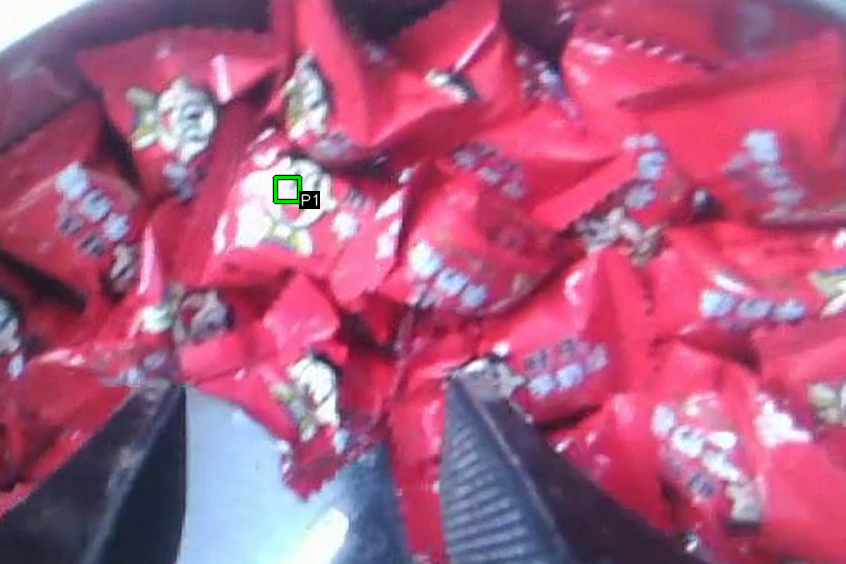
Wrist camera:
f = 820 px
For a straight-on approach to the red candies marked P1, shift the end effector 0.4 cm to the left and 3.1 cm up.
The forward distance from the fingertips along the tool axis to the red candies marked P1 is 2.0 cm.
